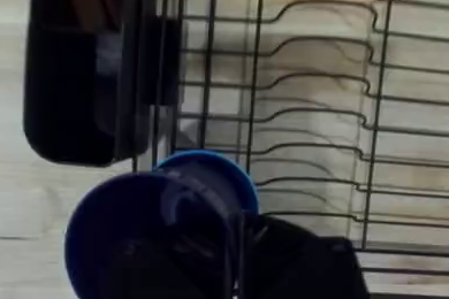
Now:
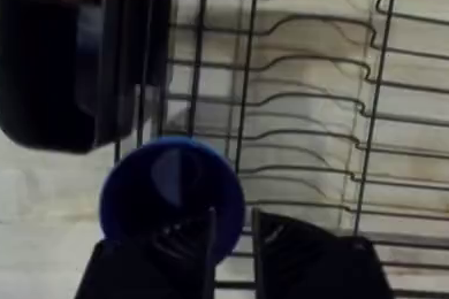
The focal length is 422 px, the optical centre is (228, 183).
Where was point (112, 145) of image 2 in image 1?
[129, 161]
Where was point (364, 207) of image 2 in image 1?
[371, 217]
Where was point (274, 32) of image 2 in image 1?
[278, 53]
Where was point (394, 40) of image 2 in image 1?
[392, 57]
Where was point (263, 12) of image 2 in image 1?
[267, 35]
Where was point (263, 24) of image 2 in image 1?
[267, 46]
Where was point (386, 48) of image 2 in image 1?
[384, 65]
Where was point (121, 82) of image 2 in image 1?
[138, 101]
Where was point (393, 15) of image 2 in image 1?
[389, 34]
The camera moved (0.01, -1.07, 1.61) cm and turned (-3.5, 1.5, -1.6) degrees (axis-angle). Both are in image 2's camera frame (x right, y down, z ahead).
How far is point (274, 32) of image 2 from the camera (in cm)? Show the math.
In image 1: (278, 53)
Lens distortion: small
Without the rotation = (278, 53) rotated by (3.5, -1.5, 1.6) degrees = (272, 26)
Disparity in y = 26 - 32 = -6 px, too small to triangulate
Depth by eye ≈ 34.4 cm
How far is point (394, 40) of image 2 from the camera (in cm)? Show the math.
In image 1: (392, 57)
Lens distortion: small
Without the rotation = (392, 57) rotated by (3.5, -1.5, 1.6) degrees = (386, 34)
Disparity in x = 386 - 394 = -8 px, too small to triangulate
Depth by eye ≈ 35.5 cm
